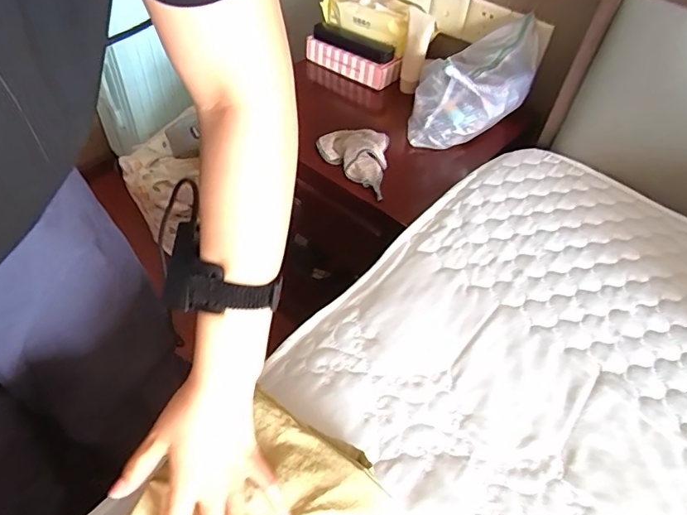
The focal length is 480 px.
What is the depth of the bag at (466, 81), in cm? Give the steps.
Opposite edges: (408, 121), (538, 57)
Physical span ≈ 25.7 cm
Apparent span = sqrt((538 - 408)^2 + (121 - 57)^2) = 145 px
Depth = focal length * physical span / apparent span = 480 * 25.7 / 145 = 85.1 cm
